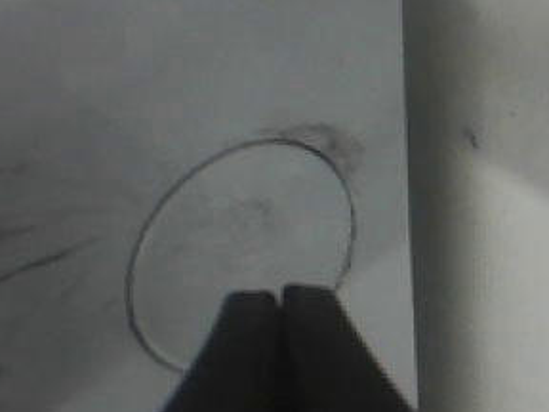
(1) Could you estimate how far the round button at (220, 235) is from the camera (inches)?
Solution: Approximately 5.1 in.
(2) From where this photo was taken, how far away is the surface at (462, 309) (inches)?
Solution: Approximately 7.0 in.
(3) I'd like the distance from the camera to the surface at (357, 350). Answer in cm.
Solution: Approximately 10.1 cm.
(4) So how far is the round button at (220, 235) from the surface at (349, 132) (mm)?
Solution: Approximately 23 mm.
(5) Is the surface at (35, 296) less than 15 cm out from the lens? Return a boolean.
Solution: True
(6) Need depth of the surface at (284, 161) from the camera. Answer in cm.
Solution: Approximately 12.9 cm.
